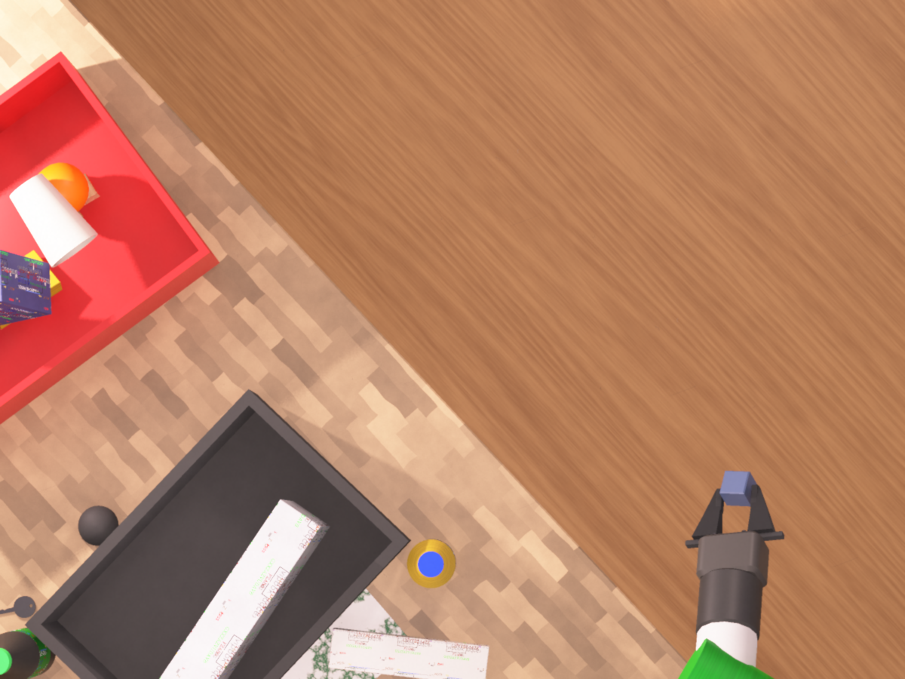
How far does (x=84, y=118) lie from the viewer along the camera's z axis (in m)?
3.11

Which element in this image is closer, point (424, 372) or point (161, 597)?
point (161, 597)

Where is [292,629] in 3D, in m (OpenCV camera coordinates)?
(-0.194, 0.352, 3.066)

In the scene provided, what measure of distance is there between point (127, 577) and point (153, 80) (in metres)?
1.08

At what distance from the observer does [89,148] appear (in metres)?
3.11

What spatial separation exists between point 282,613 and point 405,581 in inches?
6.08

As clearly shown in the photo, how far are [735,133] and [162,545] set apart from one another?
126.5 cm

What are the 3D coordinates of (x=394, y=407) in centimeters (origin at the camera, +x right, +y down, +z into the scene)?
(-7.1, 8.3, 308.8)

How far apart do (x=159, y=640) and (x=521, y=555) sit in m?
0.45

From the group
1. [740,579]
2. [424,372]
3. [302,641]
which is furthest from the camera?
[424,372]

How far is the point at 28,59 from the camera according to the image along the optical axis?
3.12 meters

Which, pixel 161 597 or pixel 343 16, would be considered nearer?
pixel 161 597

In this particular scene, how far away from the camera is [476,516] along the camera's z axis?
10.097ft

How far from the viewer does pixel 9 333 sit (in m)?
3.10

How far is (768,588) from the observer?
3834 mm

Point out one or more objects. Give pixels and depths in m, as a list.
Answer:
- box (406, 655): 3.028 m
- bottle (431, 563): 2.942 m

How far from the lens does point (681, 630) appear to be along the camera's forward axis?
3.83m

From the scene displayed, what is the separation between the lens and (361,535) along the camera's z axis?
10.085ft
